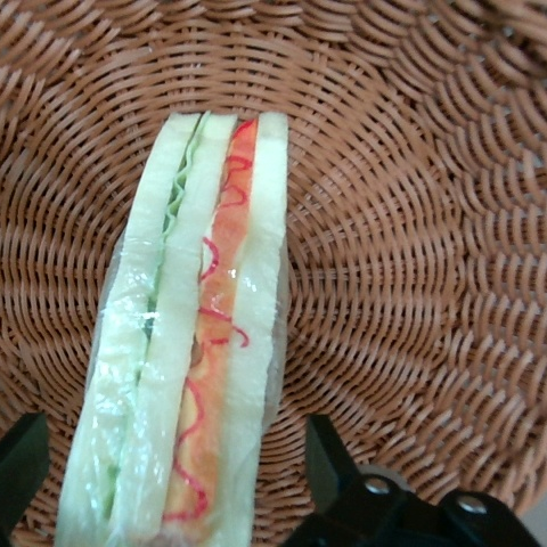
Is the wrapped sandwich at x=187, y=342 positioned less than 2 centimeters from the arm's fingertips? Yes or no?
no
